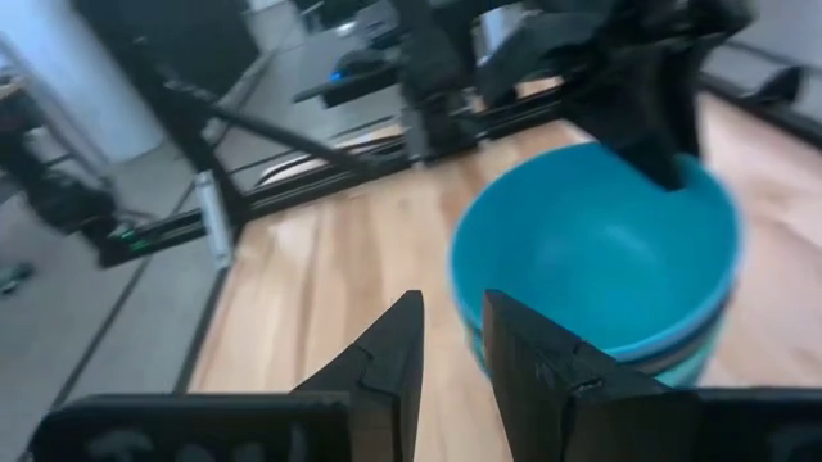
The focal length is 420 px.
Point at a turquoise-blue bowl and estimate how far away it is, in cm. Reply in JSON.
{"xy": [606, 249], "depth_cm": 28.1}
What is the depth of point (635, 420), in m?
0.047
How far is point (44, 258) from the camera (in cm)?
296.4
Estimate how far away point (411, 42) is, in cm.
55.8
